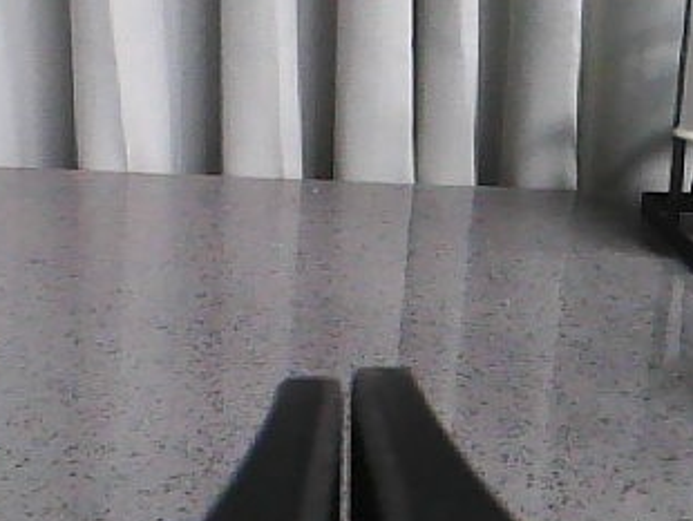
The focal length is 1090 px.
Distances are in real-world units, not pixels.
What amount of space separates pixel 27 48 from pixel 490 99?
13.48 inches

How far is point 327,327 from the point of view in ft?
1.74

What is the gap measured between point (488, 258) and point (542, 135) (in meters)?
0.18

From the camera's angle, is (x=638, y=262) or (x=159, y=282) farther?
(x=638, y=262)

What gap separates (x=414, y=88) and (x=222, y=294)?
0.883 ft

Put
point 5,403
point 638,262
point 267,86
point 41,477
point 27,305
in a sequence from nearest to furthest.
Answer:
point 41,477 → point 5,403 → point 27,305 → point 638,262 → point 267,86

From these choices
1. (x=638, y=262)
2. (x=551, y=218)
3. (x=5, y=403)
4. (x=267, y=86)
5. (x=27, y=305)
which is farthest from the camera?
(x=267, y=86)

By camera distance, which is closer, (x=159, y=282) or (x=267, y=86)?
(x=159, y=282)

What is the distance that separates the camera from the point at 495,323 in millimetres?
543

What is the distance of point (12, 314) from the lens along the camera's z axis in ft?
1.77

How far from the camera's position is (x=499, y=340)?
51.9 centimetres

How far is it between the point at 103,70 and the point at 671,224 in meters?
0.40

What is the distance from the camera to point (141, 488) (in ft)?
1.28

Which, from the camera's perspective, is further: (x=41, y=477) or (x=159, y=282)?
(x=159, y=282)

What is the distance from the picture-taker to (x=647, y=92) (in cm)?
77.0

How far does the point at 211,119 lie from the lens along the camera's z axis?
806mm

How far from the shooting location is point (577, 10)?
751mm

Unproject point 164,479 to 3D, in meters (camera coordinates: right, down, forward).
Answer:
(-0.064, 0.077, 0.396)

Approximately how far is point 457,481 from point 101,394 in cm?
38.6

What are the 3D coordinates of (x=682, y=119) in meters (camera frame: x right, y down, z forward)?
(0.188, -0.079, 0.607)

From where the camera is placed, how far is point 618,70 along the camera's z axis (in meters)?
0.78

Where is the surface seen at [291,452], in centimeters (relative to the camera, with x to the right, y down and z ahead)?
(-0.5, 1.7, 10.0)

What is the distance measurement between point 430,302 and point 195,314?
11.9cm
